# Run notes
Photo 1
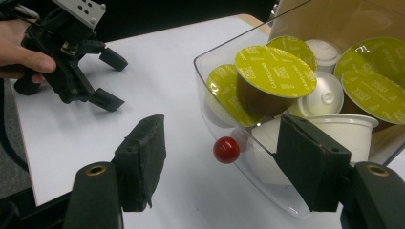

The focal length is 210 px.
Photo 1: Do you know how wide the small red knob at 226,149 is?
0.017 m
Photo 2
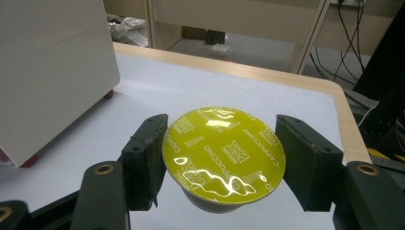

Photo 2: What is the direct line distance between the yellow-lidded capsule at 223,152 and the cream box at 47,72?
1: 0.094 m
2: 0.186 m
2: 0.186 m
